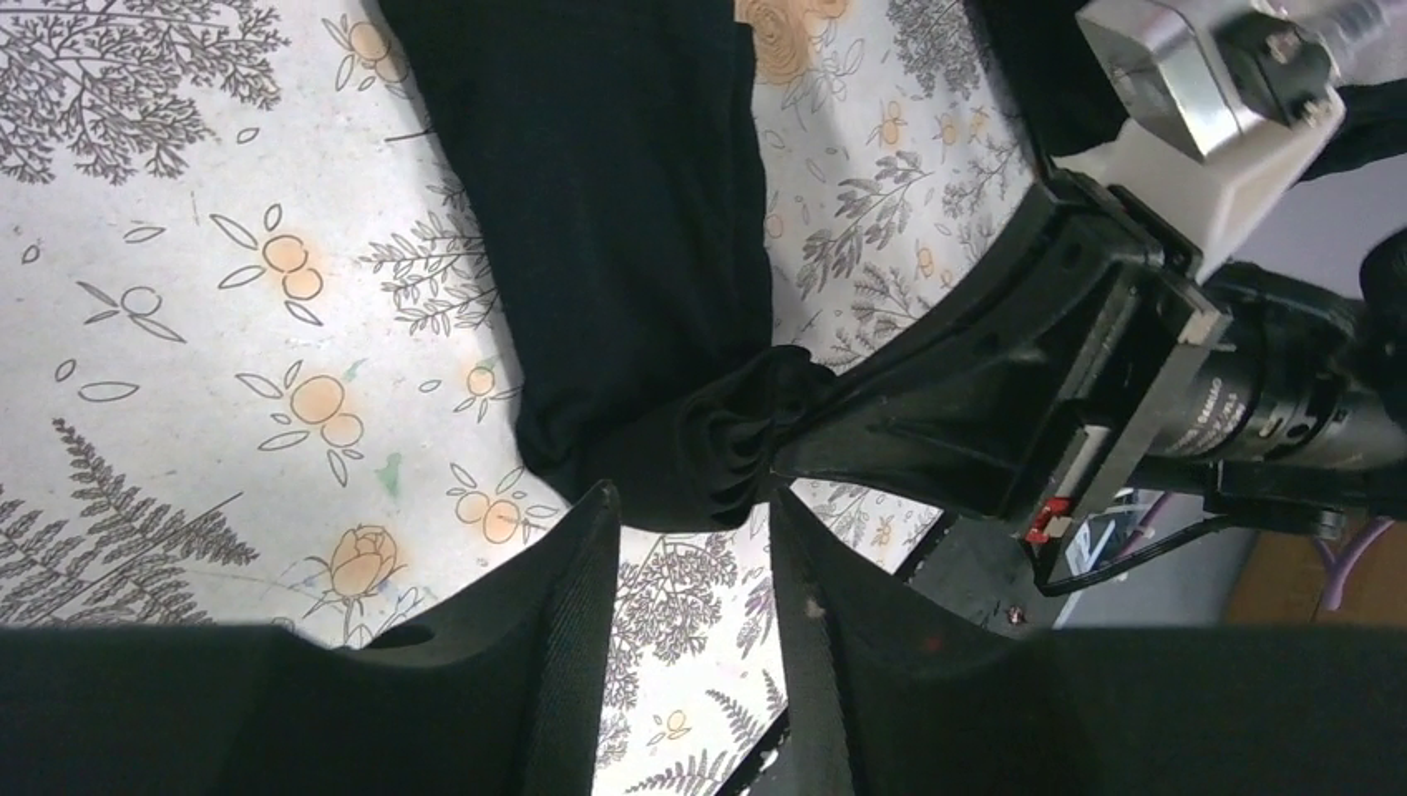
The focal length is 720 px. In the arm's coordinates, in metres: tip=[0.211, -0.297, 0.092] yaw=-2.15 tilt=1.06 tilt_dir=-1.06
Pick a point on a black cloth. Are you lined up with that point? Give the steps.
Black cloth: at (588, 95)
Spot straight below the gripper: (519, 469)
Offset right in the image ≈ 0.018 m
Offset up in the image ≈ 0.116 m
Image right, in the arm's axes = (cos(yaw), sin(yaw)) = (cos(-2.15), sin(-2.15)) = (-0.547, -0.837)
Image up, in the arm's axes = (-sin(yaw), cos(yaw)) = (0.837, -0.547)
Move = offset right × image right + offset up × image up = 0.018 × (-0.547, -0.837) + 0.116 × (0.837, -0.547) = (0.087, -0.079) m
Goal = tip + move = (0.211, -0.297) + (0.087, -0.079) = (0.298, -0.376) m
Distance to move = √(0.087² + (-0.079)²) = 0.118 m
Lined up (within 0.02 m)? 0.118 ≥ 0.02, so no
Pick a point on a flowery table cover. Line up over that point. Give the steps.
Flowery table cover: at (261, 471)
Spot straight below the gripper: (519, 469)
Offset right in the image ≈ -0.067 m
Offset up in the image ≈ 0.003 m
Image right, in the arm's axes = (cos(yaw), sin(yaw)) = (cos(-2.15), sin(-2.15)) = (-0.547, -0.837)
Image up, in the arm's axes = (-sin(yaw), cos(yaw)) = (0.837, -0.547)
Move = offset right × image right + offset up × image up = -0.067 × (-0.547, -0.837) + 0.003 × (0.837, -0.547) = (0.039, 0.054) m
Goal = tip + move = (0.211, -0.297) + (0.039, 0.054) = (0.250, -0.243) m
Distance to move = √(0.039² + 0.054²) = 0.067 m
Lined up to begin with (within 0.02 m)? 0.067 ≥ 0.02, so no
